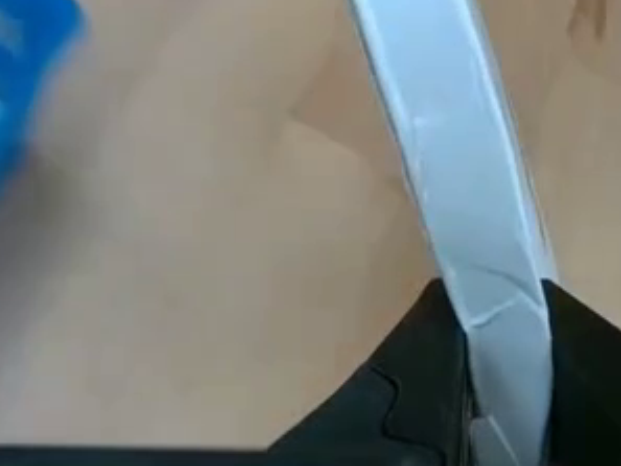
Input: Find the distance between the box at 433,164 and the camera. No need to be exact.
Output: The box at 433,164 sits about 8 cm away.
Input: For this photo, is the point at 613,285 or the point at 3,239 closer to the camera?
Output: The point at 3,239 is in front.
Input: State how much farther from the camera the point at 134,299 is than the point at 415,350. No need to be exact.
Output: Close to 12 cm.
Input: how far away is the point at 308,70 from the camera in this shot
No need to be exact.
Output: It's roughly 25 cm from the lens.
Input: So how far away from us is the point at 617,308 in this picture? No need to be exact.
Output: Roughly 24 cm from the viewpoint.
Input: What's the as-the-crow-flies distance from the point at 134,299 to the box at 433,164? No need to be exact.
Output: My estimate is 14 cm.
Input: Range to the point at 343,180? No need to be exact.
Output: Depth: 23 cm.
